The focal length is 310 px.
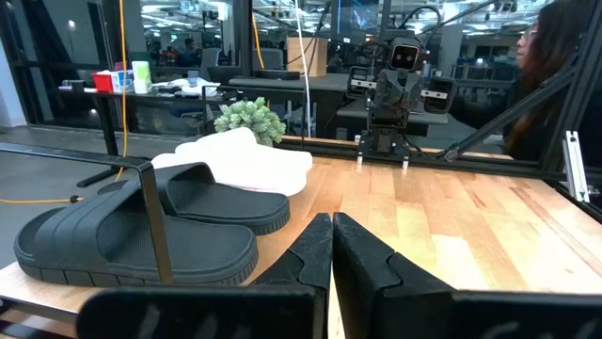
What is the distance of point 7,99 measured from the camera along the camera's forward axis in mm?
3770

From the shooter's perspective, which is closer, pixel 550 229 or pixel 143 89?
pixel 550 229

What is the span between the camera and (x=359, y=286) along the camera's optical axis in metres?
0.07

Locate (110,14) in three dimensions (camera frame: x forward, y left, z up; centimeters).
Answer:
(321.6, 206.4, 168.9)

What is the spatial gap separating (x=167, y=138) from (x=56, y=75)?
1.66 m

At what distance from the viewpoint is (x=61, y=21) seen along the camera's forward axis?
3.56 m

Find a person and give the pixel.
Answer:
(551, 65)

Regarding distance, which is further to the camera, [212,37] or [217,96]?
[212,37]

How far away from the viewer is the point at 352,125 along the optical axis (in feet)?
3.51

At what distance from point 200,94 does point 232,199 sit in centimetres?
187.9

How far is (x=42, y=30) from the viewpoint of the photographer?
11.939 feet

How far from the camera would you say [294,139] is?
84.8 cm

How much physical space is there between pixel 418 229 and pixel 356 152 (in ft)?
1.08

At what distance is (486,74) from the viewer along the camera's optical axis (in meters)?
3.17

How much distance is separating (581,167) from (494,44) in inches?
121.67

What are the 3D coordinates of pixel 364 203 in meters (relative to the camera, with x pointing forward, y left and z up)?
(0.538, -0.107, -0.054)

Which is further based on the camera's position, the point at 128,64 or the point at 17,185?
the point at 17,185

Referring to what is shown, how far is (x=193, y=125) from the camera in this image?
344.7 cm
